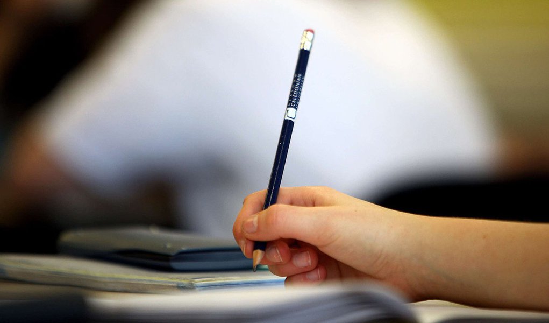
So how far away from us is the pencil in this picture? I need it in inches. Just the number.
25.5
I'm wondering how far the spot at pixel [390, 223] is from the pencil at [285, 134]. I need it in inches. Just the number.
4.0
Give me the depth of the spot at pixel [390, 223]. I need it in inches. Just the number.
24.0
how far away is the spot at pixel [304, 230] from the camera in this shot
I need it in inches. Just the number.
23.9
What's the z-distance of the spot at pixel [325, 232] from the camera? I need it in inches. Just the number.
23.8
